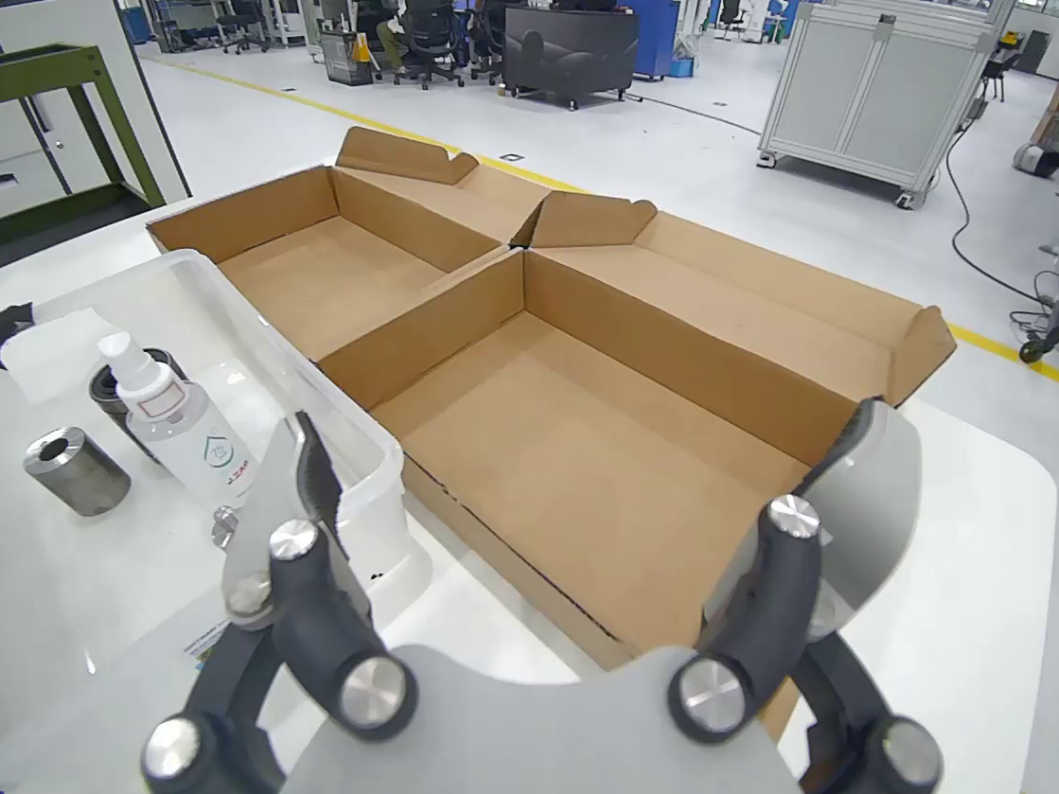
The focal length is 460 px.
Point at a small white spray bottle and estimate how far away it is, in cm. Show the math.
Location: (178, 431)
Opposite edges: (143, 447), (207, 392)
Apparent span = √((207 − 143)² + (447 − 392)²) = 84 px
Real span ≈ 4.3 cm
Distance from the camera = focal length × real span ÷ apparent span = 460 × 4.3 ÷ 84 = 23.5 cm
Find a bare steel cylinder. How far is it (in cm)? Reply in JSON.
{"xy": [79, 474], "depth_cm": 27.4}
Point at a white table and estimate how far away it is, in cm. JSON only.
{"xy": [976, 505], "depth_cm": 32.5}
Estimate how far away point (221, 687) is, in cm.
7.1
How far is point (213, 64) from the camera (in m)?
4.268
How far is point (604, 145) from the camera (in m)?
2.933
